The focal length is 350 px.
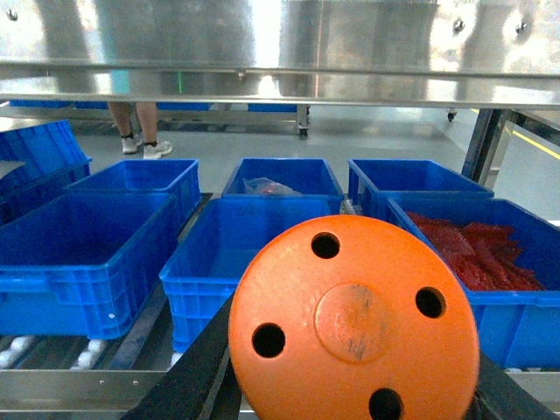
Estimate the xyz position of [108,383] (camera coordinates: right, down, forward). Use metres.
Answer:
(-0.305, 0.285, 0.605)

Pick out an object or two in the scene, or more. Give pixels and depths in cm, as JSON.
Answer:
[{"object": "orange cap", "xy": [354, 319], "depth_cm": 6.5}]

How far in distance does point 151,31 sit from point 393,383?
0.35m

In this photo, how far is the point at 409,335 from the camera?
0.06m

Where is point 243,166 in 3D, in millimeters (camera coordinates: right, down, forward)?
(-165, -202, 1384)

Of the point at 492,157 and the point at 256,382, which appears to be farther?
the point at 492,157

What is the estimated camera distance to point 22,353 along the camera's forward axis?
667 millimetres

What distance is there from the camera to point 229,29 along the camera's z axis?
0.31m

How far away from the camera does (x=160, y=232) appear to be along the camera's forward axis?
903 millimetres

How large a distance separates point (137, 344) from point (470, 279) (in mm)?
700

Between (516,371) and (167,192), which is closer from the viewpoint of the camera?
(516,371)

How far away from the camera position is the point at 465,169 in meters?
1.29

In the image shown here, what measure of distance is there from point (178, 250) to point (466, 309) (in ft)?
2.23

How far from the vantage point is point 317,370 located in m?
0.06

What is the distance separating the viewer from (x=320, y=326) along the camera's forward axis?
0.214 feet

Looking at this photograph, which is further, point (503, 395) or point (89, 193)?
point (89, 193)

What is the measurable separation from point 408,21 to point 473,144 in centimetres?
107.0

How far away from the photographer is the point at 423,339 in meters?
0.06
